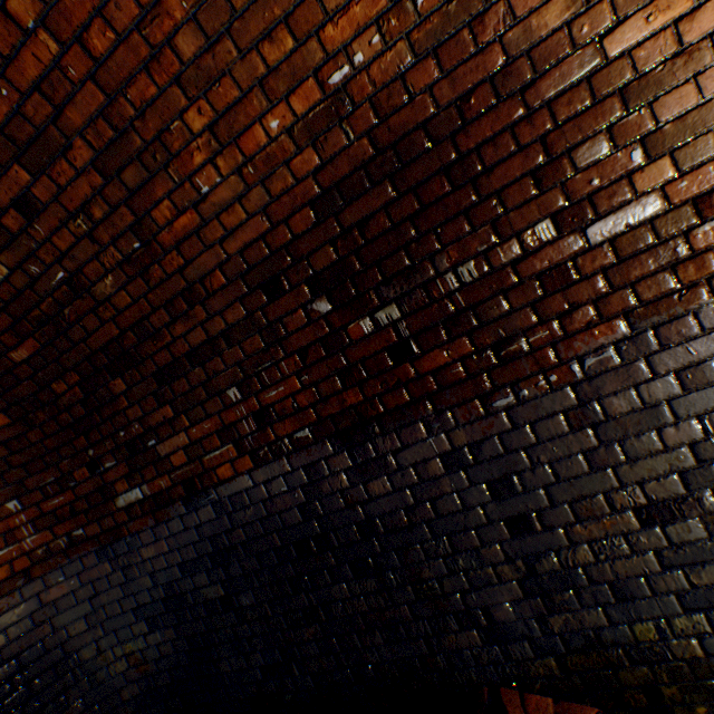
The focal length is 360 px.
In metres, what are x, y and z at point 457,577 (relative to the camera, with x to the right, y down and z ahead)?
(0.48, 1.06, 1.71)

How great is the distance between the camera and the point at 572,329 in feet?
4.71

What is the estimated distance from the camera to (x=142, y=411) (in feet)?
7.09

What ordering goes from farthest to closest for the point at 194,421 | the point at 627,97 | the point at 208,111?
the point at 194,421 → the point at 208,111 → the point at 627,97

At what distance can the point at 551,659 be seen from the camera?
162cm

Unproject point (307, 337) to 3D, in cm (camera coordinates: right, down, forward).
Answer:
(-25, -10, 177)

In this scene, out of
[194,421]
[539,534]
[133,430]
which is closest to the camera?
[539,534]

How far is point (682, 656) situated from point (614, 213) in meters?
1.80

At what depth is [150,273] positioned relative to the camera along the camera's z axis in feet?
6.06

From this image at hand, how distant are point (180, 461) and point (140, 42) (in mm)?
1998

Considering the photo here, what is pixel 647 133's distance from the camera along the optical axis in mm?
1264

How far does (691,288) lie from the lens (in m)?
1.30

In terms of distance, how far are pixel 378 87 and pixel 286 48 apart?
1.22ft

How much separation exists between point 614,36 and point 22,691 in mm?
4513

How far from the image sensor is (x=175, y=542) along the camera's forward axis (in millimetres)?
2262

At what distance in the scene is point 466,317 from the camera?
155 cm

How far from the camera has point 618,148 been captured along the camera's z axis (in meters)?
1.29

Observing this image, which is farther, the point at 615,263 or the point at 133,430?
the point at 133,430

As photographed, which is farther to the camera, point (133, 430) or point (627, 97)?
point (133, 430)

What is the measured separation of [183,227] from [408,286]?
111 centimetres

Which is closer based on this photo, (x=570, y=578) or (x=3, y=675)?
(x=570, y=578)

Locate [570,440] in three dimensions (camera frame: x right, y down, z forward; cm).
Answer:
(89, 35, 149)

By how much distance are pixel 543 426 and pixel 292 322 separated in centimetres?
123
